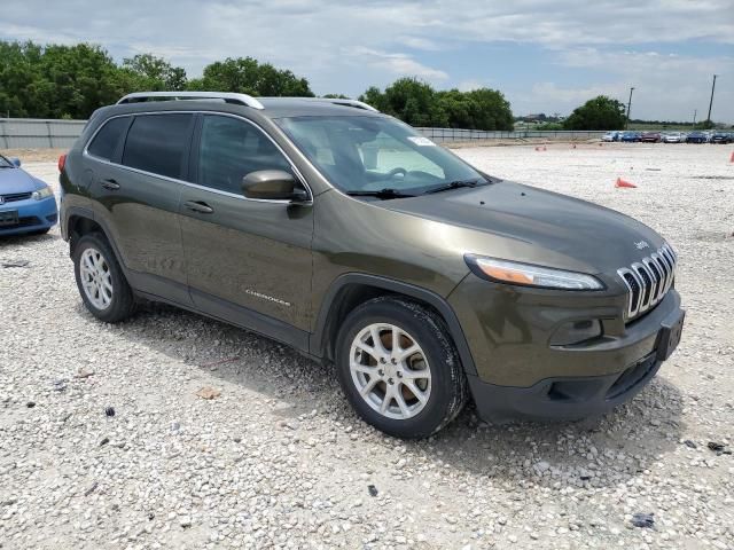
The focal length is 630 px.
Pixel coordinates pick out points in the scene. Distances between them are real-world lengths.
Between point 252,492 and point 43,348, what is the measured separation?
266 cm

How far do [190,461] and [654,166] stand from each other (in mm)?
25364

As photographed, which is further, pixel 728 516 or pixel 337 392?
pixel 337 392

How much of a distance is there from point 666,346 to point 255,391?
2.49 meters

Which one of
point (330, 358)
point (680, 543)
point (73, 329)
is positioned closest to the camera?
point (680, 543)

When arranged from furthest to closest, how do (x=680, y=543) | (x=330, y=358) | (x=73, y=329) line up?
(x=73, y=329)
(x=330, y=358)
(x=680, y=543)

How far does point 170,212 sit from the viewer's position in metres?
4.39

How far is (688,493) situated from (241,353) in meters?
3.04

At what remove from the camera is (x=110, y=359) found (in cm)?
466

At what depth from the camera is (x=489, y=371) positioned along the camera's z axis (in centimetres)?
309

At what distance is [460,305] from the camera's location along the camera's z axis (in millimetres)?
3062

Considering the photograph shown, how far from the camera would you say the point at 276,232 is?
12.4 ft

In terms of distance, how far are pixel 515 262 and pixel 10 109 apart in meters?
59.9

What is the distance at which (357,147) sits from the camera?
13.4 ft

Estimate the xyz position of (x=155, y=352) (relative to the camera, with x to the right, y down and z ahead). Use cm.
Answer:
(-161, 59, 479)

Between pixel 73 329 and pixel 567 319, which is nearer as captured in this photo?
pixel 567 319

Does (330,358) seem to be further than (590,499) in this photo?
Yes

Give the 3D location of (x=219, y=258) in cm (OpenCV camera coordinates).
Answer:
(-96, -11, 413)

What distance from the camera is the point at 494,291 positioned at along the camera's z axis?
9.75 ft

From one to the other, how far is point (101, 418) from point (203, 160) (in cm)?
178

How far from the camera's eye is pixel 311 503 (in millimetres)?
3004

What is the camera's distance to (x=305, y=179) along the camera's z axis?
3697 millimetres

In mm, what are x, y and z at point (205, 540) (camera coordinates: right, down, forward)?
(-705, 1162, 2762)
